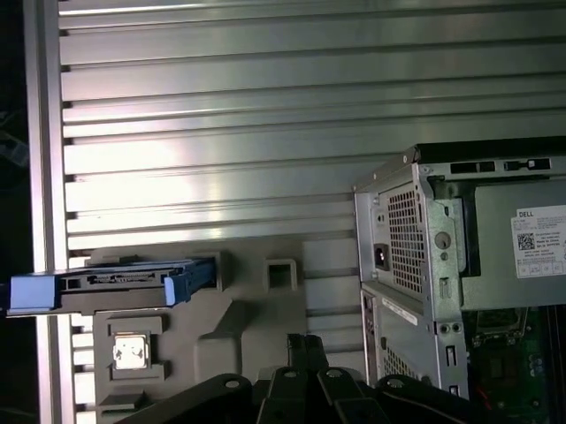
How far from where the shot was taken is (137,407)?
33.2 centimetres

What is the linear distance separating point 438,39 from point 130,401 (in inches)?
19.50

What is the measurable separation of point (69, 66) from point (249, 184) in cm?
23.5

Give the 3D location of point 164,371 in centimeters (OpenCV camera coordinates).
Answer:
(-11.7, 15.4, 34.5)

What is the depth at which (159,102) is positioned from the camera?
1.227 feet

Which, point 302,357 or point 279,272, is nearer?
point 302,357

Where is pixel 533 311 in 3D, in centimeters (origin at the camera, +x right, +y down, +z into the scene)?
(25.5, 9.7, 35.2)

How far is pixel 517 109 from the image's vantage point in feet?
1.25

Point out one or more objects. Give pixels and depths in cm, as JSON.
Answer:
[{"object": "table", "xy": [221, 133], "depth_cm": 37.4}, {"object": "grey holder", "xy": [256, 318], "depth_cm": 35.9}]

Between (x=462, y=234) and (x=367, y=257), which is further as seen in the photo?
(x=367, y=257)

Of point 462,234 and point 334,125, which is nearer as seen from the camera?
point 462,234

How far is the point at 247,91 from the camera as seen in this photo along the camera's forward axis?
37.7 cm

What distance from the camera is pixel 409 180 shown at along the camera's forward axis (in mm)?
252

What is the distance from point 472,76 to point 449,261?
28.4cm

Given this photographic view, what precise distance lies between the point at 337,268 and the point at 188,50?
0.28 m

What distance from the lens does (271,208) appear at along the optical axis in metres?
0.37

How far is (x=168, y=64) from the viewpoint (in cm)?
37.6

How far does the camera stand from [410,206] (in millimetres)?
254
